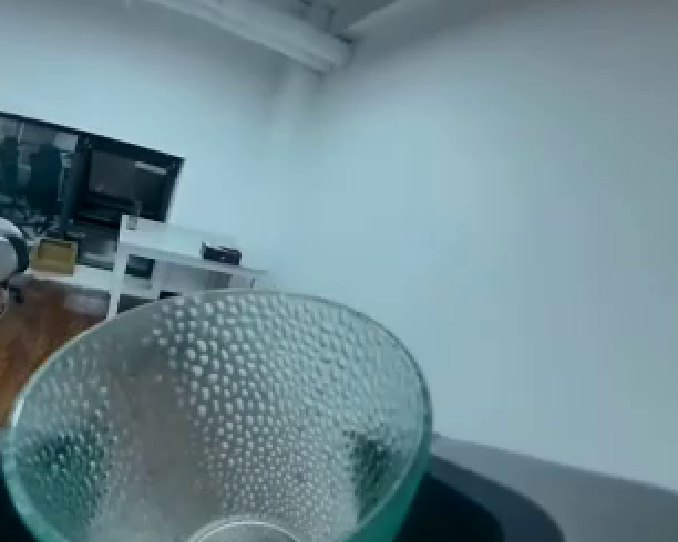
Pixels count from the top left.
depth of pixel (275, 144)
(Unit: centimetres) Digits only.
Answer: 262.1
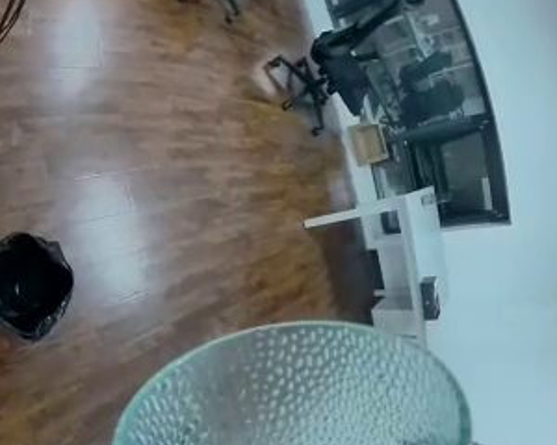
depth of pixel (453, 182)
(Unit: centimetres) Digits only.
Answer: 247.6
